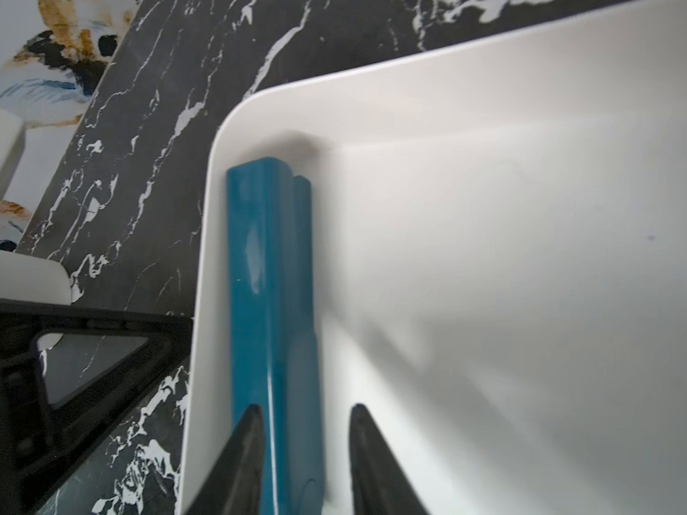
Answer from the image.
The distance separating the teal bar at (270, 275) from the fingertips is 4.8 centimeters.
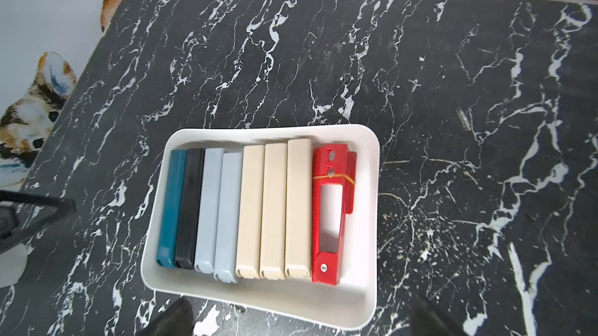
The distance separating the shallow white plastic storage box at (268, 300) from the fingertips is 16.9 centimeters.
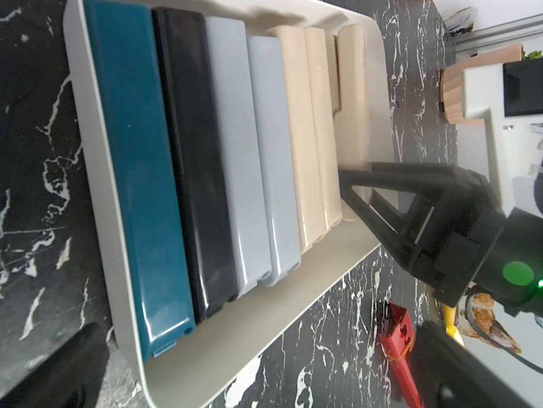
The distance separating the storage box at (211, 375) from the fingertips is 7.3 centimeters.
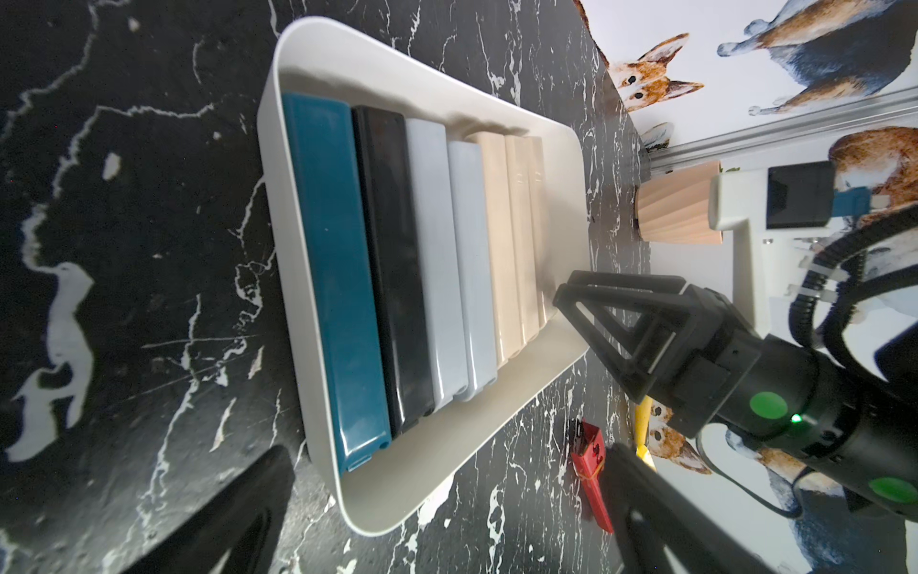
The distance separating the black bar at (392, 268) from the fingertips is 7.3 centimeters.
